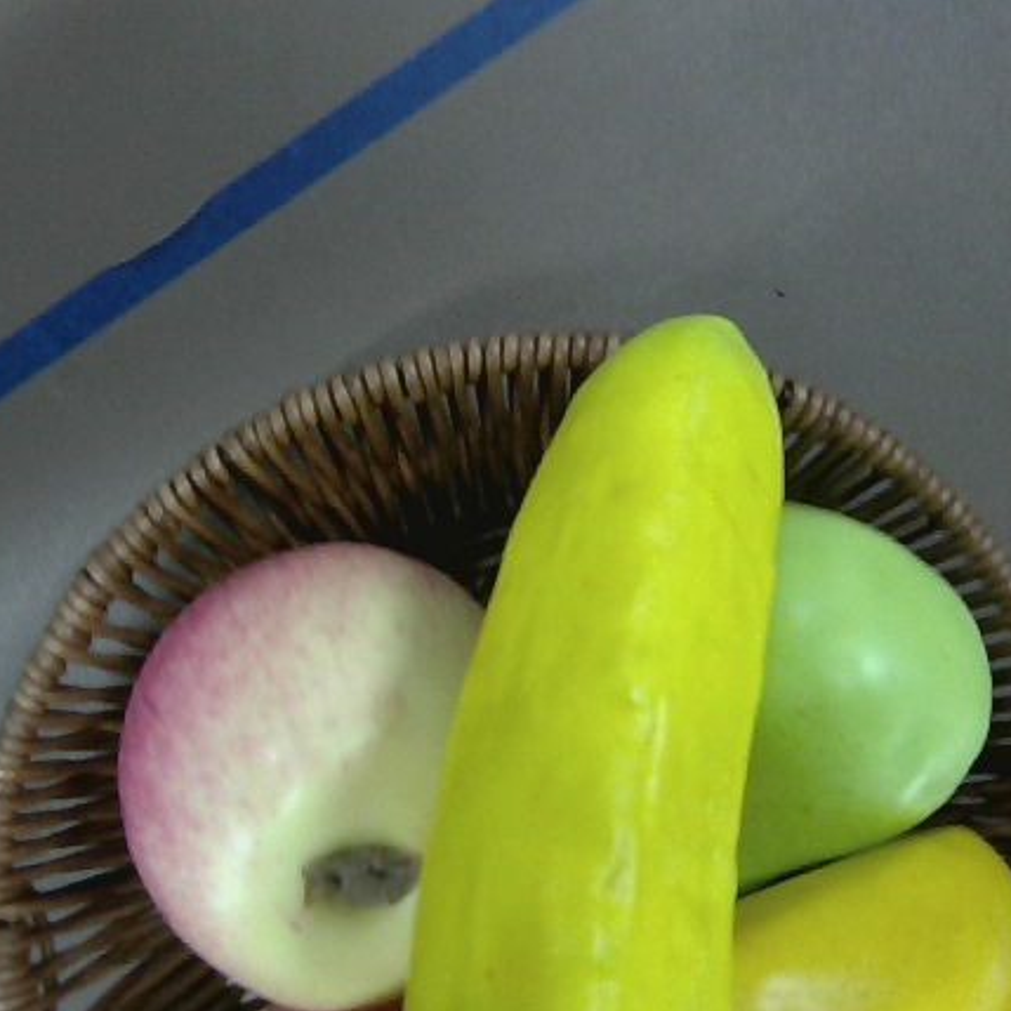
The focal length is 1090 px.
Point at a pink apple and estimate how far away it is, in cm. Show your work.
Pixel: (288, 712)
Endpoints: (237, 981), (329, 543)
Span in pixels = sqrt((329 - 237)^2 + (981 - 543)^2) = 448 px
Real span ≈ 7.5 cm
Distance = focal length * real span / span in pixels = 1090 * 7.5 / 448 = 18.2 cm
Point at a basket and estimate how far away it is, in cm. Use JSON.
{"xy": [408, 453], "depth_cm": 22.2}
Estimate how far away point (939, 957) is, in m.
0.181
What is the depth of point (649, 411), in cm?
15.5
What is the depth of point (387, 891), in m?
0.176
